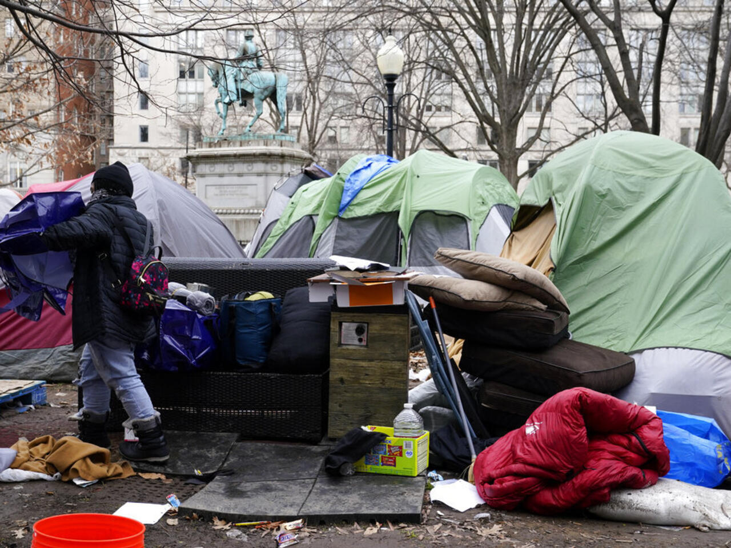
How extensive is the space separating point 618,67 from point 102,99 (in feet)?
85.4

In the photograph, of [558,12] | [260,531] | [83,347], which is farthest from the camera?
[558,12]

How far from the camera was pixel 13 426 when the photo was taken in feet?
20.0

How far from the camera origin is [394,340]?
17.3 feet

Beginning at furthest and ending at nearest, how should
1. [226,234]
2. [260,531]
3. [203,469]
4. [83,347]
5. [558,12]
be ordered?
[558,12] → [226,234] → [83,347] → [203,469] → [260,531]

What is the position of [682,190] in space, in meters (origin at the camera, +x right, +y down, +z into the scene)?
(2.79, -0.74, 6.68)

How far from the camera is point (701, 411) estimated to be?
530cm

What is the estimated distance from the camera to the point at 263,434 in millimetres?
5531

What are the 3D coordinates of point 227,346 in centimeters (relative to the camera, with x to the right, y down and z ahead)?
(-102, 54, 561)

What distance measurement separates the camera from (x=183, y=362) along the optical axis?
5504 mm

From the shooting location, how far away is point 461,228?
1055 cm

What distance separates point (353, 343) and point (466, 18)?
48.6ft

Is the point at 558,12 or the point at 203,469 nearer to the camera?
the point at 203,469

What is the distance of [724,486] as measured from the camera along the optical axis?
493 cm

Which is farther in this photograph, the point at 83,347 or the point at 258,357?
the point at 83,347

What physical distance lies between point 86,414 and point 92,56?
203 inches

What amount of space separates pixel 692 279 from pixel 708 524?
98.5 inches

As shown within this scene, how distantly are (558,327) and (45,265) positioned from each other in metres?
3.50

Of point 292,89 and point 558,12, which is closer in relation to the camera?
point 558,12

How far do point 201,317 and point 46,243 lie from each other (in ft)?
4.43

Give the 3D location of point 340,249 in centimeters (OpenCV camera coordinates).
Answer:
(-36, -36, 1103)

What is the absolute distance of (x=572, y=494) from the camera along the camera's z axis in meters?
4.21

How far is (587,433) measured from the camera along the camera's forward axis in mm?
4410
